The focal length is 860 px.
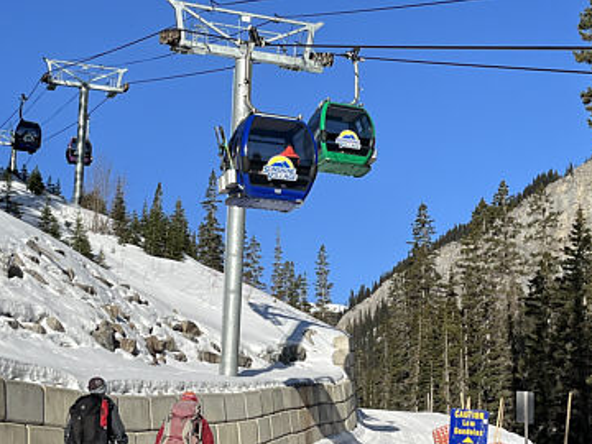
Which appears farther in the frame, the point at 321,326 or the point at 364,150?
the point at 321,326

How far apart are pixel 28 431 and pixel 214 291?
2050 cm

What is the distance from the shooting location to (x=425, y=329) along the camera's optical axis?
77.0m

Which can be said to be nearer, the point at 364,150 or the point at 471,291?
the point at 364,150

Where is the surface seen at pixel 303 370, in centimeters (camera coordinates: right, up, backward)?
(24, -508, -2939)

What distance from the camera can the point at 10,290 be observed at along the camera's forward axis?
18.9 meters

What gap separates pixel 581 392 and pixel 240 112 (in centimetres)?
4076

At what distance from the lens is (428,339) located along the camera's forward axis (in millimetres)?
76353

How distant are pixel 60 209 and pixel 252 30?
23266 mm

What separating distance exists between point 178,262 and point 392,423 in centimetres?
1149

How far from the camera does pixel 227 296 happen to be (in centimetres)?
2312

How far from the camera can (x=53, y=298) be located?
2025 centimetres

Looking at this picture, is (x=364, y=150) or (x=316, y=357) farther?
(x=316, y=357)

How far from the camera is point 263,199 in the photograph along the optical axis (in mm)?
19180

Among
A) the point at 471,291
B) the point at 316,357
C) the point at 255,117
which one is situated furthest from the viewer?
the point at 471,291

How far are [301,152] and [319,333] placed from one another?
702 inches

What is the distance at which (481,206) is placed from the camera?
79.3m

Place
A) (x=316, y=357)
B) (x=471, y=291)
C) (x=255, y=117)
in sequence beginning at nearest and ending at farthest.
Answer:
(x=255, y=117)
(x=316, y=357)
(x=471, y=291)

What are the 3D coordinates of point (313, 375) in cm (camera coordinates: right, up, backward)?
(57, -513, -2871)

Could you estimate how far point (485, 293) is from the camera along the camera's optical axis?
234 feet

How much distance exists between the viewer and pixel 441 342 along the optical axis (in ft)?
245

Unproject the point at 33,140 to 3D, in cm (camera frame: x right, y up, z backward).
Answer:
(-1415, 439, -4619)

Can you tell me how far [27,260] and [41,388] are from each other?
742 cm
